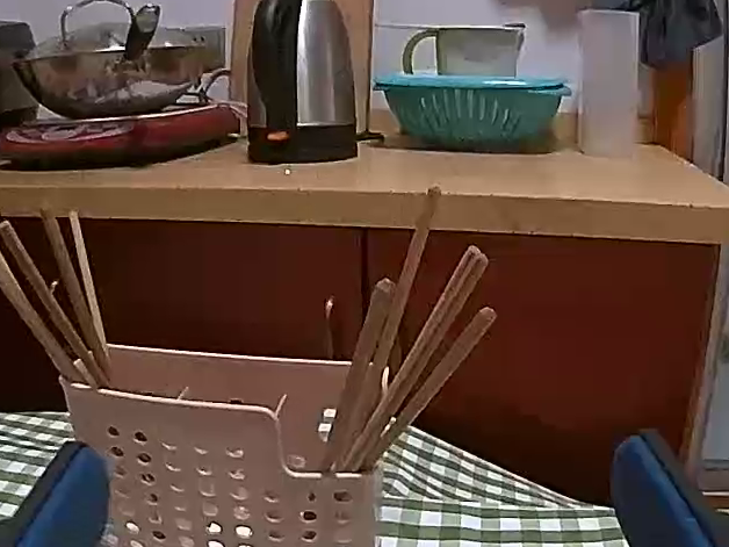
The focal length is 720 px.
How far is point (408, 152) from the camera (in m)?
0.991
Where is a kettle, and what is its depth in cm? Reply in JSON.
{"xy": [303, 96], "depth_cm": 87.9}
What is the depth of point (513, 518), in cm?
48.5
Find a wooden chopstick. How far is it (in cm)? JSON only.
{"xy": [445, 369], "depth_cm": 31.3}
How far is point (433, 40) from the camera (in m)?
1.045
